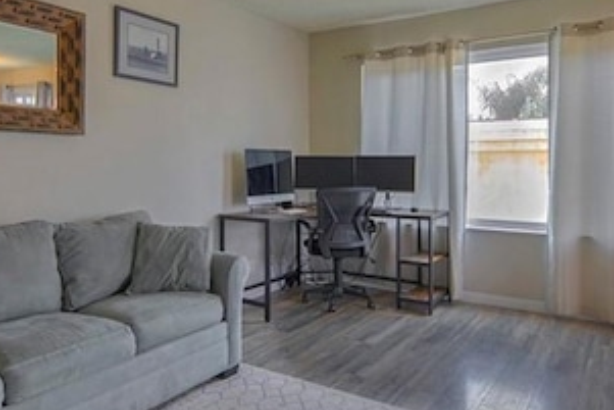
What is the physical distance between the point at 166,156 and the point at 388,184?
6.40 ft

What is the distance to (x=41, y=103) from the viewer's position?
9.43 feet

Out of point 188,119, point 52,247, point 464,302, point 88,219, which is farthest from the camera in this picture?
point 464,302

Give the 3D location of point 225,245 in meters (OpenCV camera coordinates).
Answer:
(-0.70, 0.32, 4.37)

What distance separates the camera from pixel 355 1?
426 centimetres

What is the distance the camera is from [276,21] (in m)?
4.83

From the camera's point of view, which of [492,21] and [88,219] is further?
[492,21]

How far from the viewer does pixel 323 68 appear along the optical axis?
5305mm

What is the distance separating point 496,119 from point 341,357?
249cm

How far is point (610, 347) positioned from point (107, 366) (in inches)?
123

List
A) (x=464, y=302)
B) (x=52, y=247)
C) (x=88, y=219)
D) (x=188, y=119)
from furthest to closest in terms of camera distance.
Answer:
(x=464, y=302) > (x=188, y=119) > (x=88, y=219) > (x=52, y=247)

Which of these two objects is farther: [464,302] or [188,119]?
[464,302]

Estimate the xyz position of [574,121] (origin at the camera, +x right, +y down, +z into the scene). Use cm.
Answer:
(203, -67, 412)

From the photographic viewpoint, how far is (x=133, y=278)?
2.90 metres

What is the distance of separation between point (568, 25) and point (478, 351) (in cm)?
256

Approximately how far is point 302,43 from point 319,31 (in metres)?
0.21

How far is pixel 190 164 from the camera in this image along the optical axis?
3965 millimetres

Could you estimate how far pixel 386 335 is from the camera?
3779mm

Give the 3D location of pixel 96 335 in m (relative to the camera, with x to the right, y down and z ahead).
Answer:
(-0.90, 0.55, 2.22)

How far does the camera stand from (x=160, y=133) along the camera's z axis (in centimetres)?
367

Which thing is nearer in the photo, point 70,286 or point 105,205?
point 70,286

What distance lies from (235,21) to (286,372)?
2.87m

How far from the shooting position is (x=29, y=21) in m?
2.73
